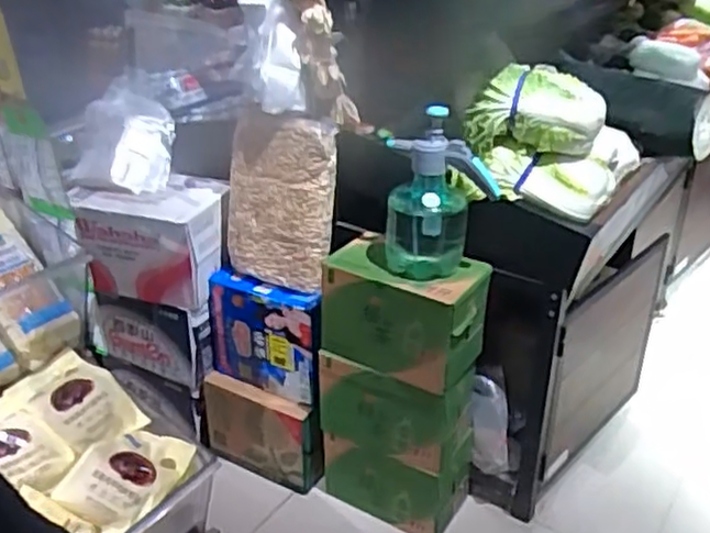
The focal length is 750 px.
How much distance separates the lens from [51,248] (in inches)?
43.01

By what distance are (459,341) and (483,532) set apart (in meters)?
0.547

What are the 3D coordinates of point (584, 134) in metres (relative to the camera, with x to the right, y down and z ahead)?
(0.435, -0.251, 1.428)

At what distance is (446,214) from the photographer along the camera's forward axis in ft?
5.006

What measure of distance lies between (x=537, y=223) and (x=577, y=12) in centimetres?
144.6

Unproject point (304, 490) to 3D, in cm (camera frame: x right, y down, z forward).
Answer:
(-12.7, 56.8, 189.9)

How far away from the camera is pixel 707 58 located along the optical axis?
7.162 feet

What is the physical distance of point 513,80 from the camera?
1.424 m

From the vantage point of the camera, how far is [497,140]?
4.963 ft

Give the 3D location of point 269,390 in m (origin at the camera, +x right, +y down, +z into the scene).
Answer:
(-0.213, 0.310, 1.866)

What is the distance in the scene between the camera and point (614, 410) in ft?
6.543

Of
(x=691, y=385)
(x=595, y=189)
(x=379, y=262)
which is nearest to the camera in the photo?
(x=595, y=189)

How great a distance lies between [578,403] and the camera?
1.861 meters

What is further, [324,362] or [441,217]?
[324,362]

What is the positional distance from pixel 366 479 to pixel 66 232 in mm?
1009

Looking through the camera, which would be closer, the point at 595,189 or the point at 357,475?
the point at 595,189

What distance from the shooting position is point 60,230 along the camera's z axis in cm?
107.4

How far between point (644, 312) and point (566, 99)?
2.518 feet

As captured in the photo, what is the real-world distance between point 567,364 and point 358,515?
624 mm

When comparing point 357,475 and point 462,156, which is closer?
point 462,156

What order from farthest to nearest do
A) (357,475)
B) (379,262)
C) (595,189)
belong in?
(357,475), (379,262), (595,189)

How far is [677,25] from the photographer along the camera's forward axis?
90.34 inches

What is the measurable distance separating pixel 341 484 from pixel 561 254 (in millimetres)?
810
